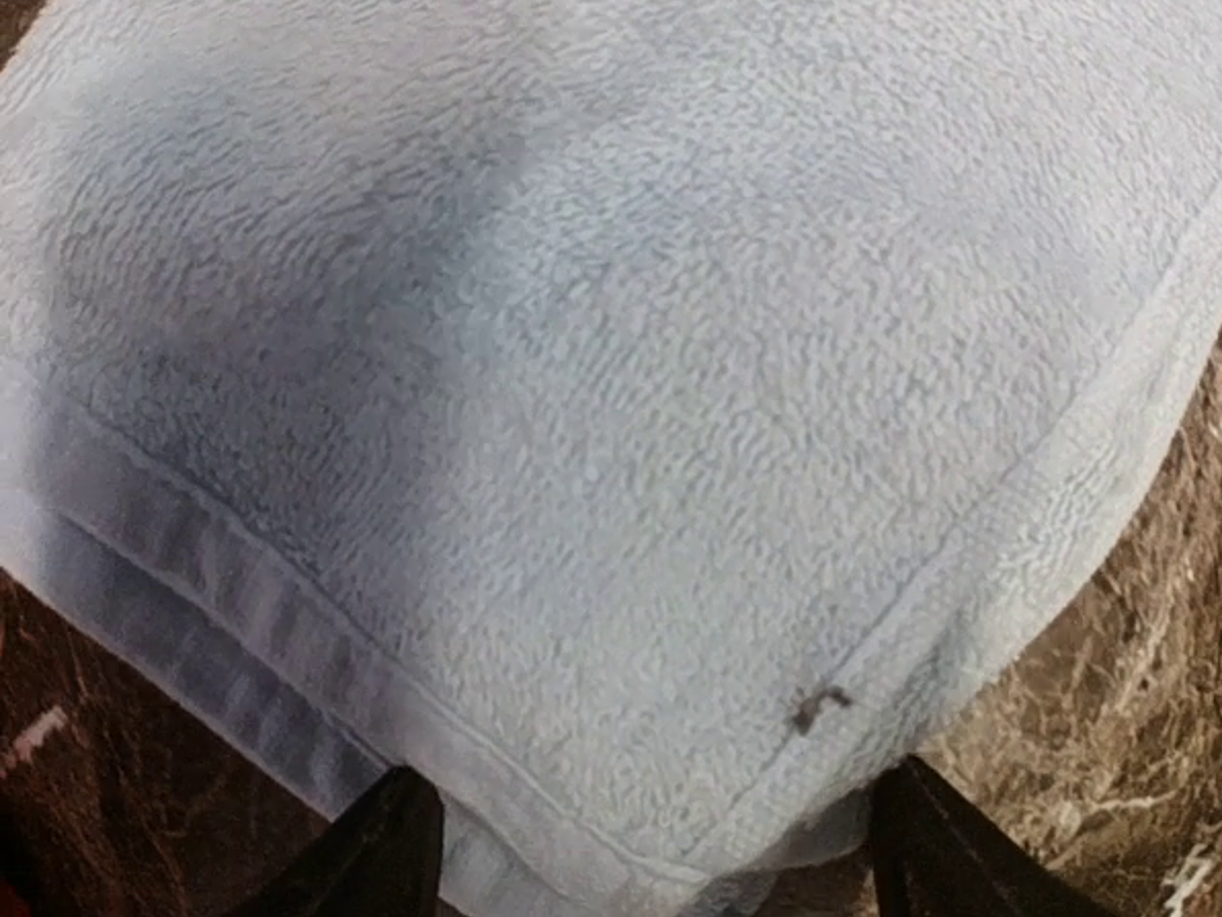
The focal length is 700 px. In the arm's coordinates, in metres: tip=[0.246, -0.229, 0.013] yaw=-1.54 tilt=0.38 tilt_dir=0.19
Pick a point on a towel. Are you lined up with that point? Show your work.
Towel: at (585, 370)
Where the gripper would land: (655, 801)
Error right in the picture ≈ -0.008 m
Error up in the picture ≈ 0.061 m
Picture right, in the arm's axes = (cos(yaw), sin(yaw)) = (cos(-1.54), sin(-1.54)) = (0.031, -1.000)
Picture up, in the arm's axes = (-sin(yaw), cos(yaw)) = (1.000, 0.031)
Move = error right * picture right + error up * picture up = -0.008 * (0.031, -1.000) + 0.061 * (1.000, 0.031) = (0.061, 0.010) m
Target = tip + move = (0.246, -0.229) + (0.061, 0.010) = (0.307, -0.219) m
Distance to move = sqrt(0.061^2 + 0.010^2) = 0.062 m
Lined up (within 0.02 m)? 0.062 >= 0.02, so no
